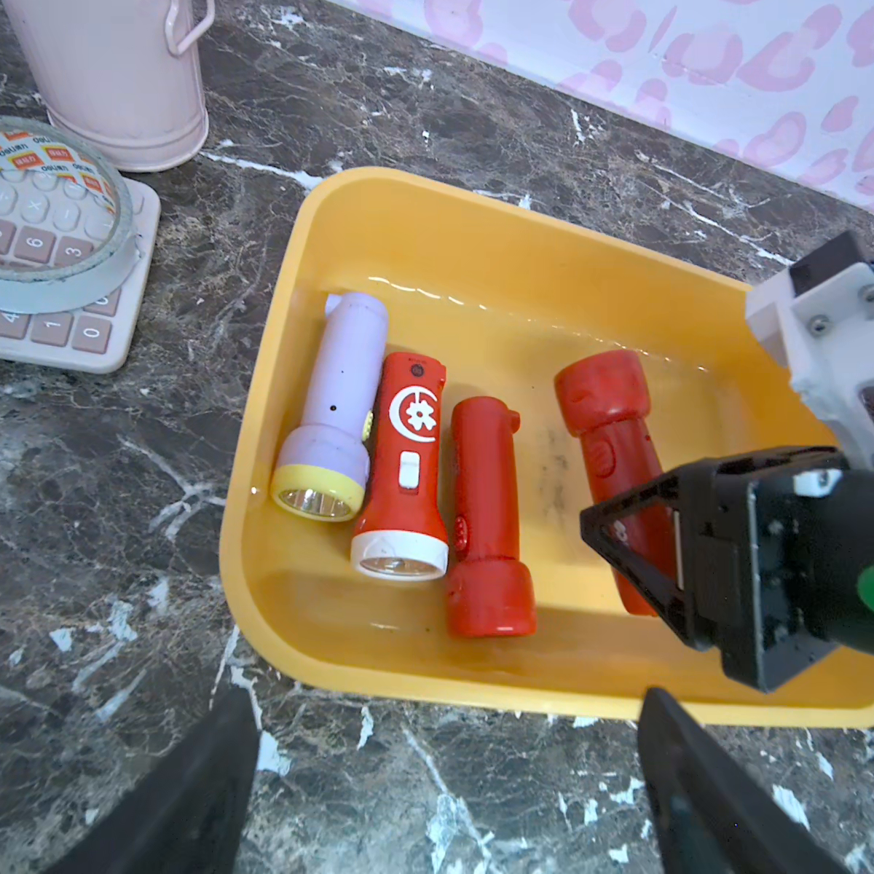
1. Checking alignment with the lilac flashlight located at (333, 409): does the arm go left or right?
left
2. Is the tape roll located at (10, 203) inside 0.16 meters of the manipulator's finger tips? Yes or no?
no
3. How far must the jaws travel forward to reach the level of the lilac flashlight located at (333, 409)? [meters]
0.164 meters
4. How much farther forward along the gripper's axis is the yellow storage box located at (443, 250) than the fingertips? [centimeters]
26.3 centimeters
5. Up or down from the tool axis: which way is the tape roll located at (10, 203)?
up
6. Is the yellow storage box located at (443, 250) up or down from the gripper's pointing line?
up
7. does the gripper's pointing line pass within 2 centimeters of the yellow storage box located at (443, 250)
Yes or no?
no
